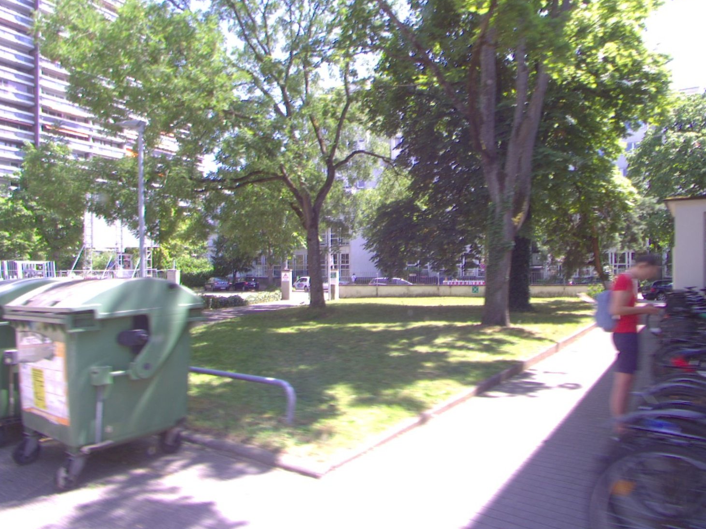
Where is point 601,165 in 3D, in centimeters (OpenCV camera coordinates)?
(961, -367, 1754)

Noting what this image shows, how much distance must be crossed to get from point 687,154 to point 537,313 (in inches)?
860

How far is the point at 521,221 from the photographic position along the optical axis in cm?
1129

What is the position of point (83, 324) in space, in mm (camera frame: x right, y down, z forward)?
(-1885, 412, 3512)

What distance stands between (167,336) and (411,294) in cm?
2597

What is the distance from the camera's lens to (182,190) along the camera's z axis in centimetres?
1399

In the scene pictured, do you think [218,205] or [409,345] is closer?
[409,345]

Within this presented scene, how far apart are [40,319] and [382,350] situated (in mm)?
5664

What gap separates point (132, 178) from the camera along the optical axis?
1482cm

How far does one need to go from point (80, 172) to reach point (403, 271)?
12.3 meters

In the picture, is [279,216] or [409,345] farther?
[279,216]

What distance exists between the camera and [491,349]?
326 inches

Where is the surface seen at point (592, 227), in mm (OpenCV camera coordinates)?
(11500, -1731, 21788)

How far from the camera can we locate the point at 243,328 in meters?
12.4

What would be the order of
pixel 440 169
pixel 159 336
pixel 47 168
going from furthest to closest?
pixel 440 169
pixel 47 168
pixel 159 336

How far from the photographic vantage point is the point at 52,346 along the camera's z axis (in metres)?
3.57

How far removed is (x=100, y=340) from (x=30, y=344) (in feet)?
2.23

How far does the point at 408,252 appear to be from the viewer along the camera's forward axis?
19209 millimetres

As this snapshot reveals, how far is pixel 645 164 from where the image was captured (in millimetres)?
32790

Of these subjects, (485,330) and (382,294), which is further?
(382,294)

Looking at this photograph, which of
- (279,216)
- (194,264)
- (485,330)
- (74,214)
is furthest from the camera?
(194,264)

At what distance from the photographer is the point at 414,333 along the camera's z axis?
10307 millimetres

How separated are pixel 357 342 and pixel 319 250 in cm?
752
